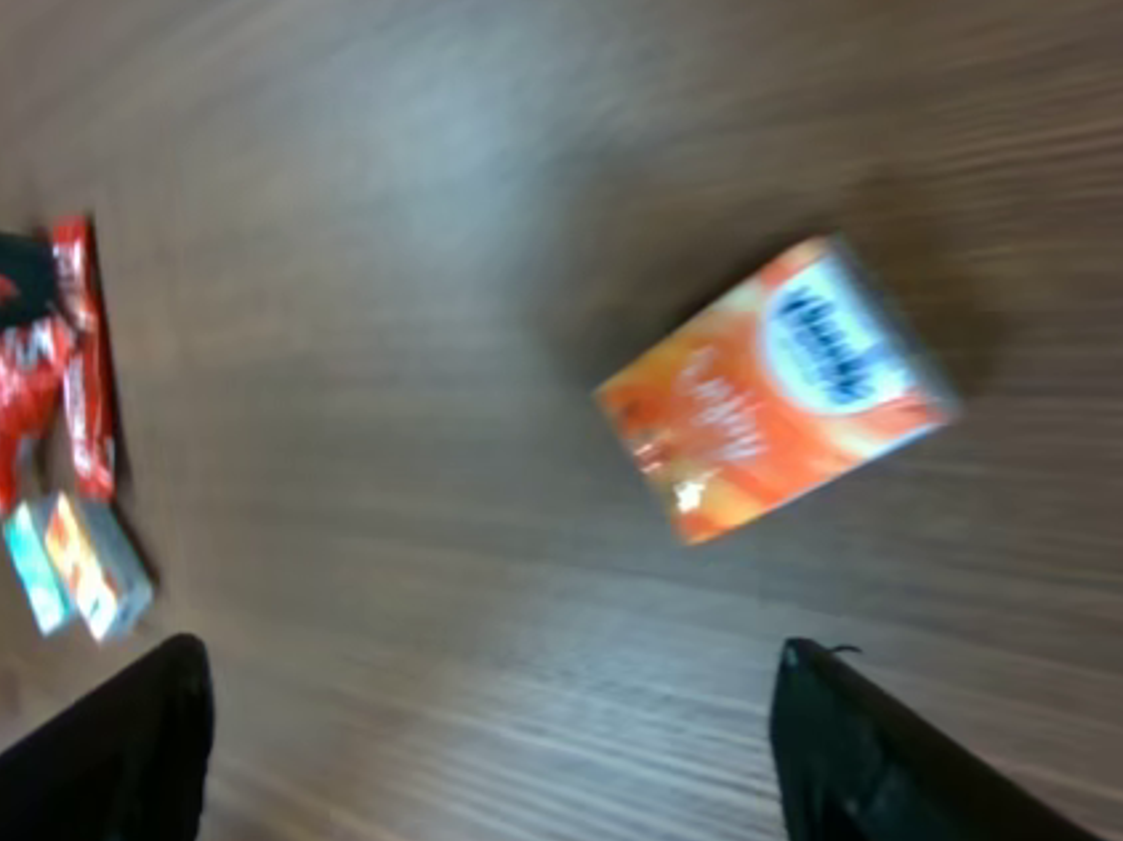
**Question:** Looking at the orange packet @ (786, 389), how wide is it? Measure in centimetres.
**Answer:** ~5.1 centimetres

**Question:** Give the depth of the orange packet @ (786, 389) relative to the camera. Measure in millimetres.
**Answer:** ~210 millimetres

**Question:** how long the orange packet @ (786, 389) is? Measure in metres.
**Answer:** ~0.075 metres

